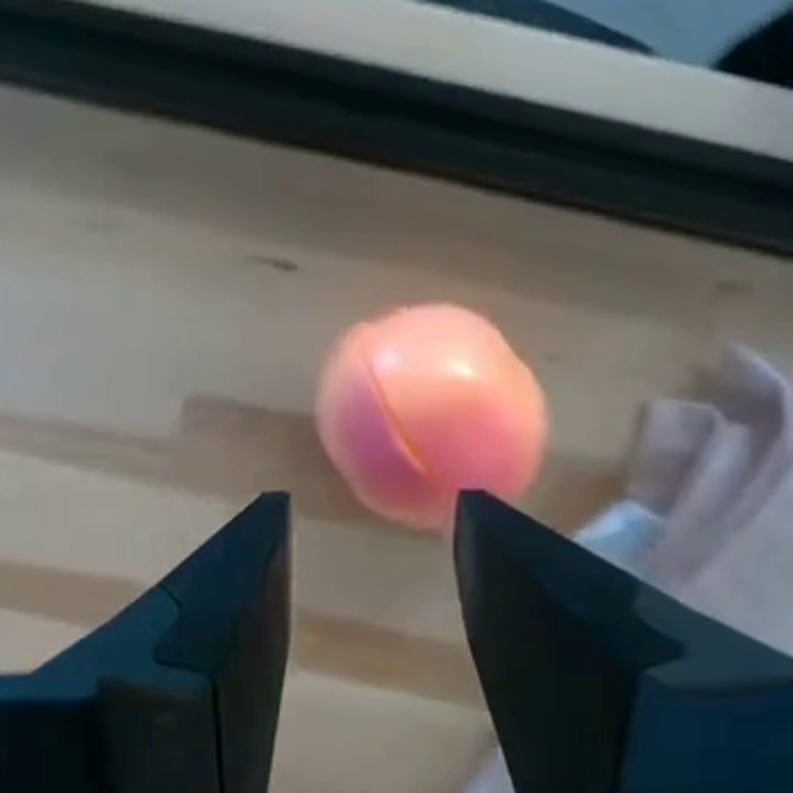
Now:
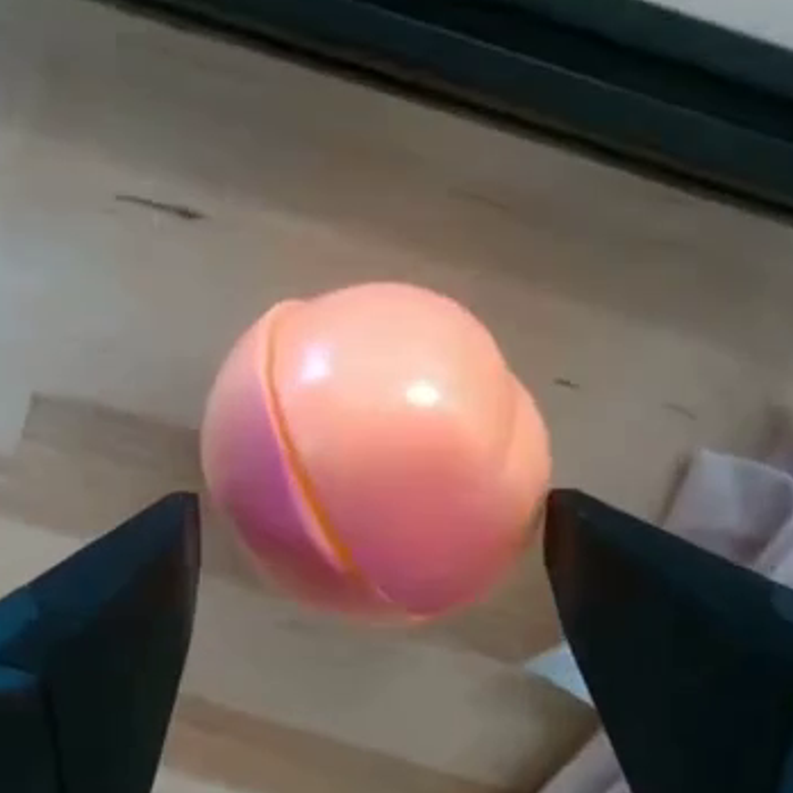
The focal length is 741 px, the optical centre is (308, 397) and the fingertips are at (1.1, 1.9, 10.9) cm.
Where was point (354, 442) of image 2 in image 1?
[429, 414]
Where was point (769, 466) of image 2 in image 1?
[699, 403]
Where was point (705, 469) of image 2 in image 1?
[658, 411]
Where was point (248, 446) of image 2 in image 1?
[359, 421]
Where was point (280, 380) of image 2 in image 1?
[378, 378]
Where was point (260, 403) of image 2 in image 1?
[366, 393]
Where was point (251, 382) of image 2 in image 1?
[356, 381]
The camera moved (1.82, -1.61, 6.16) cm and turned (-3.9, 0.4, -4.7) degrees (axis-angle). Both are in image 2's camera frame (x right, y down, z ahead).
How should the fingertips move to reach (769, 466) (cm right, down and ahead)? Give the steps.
Same point in image 1: (699, 403)
Lens distortion: small
Corrected for the turn = (699, 403) rotated by (3.9, -0.4, 4.7) degrees = (693, 384)
Shift in y = 384 - 466 = -82 px
Pixels from centre = 384 - 397 = -13 px
Depth = (focal length * move down - pixels from centre * move ahead) / shift = (741 * (-1.61) - (-13) * 6.16) / (-82) = (-1193.01 - (-80.08)) / (-82) = -1112.93 / (-82) = 13.6 cm
Right of the camera = (x - centre x) * depth / focal length = (769 - 308) * 13.6 / 741 = 8.5 cm
Down from the camera = (y - centre y) * depth / focal length = (466 - 397) * 13.6 / 741 = 1.3 cm
From the fingertips = (right, down, depth) - fingertips = (8.5, 1.3, 13.6) - (1.1, 1.9, 10.9) = (7.4, -0.6, 2.7) cm
Between the fingers? no
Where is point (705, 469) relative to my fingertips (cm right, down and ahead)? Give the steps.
Same point in image 1: (658, 411)
Lens distortion: small
Corrected for the turn = (658, 411) rotated by (3.9, -0.4, 4.7) degrees = (651, 389)
Shift in y = 389 - 469 = -80 px
Pixels from centre = 389 - 397 = -8 px
Depth = (focal length * move down - pixels from centre * move ahead) / shift = (741 * (-1.61) - (-8) * 6.16) / (-80) = (-1193.01 - (-49.28)) / (-80) = -1143.73 / (-80) = 14.3 cm
Right of the camera = (x - centre x) * depth / focal length = (705 - 308) * 14.3 / 741 = 7.7 cm
Down from the camera = (y - centre y) * depth / focal length = (469 - 397) * 14.3 / 741 = 1.4 cm
From the fingertips = (right, down, depth) - fingertips = (7.7, 1.4, 14.3) - (1.1, 1.9, 10.9) = (6.6, -0.5, 3.4) cm
Between the fingers? no
